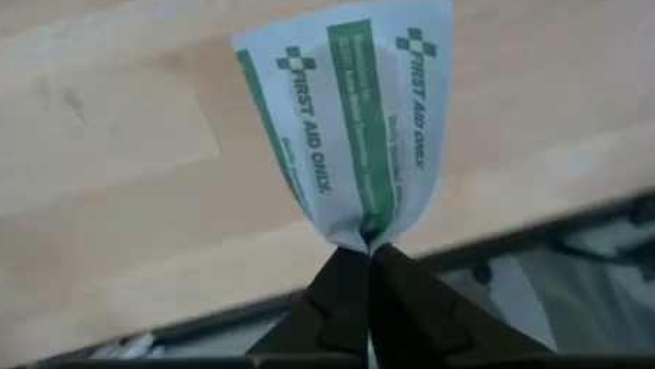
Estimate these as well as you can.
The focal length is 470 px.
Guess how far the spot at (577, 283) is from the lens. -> approx. 25.6 centimetres
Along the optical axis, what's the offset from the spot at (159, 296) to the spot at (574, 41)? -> approx. -3.9 centimetres
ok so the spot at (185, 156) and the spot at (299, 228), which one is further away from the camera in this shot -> the spot at (299, 228)
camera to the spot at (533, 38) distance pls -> approx. 18.7 centimetres
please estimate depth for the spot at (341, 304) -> approx. 7.2 centimetres
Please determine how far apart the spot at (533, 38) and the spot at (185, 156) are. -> approx. 14.8 centimetres
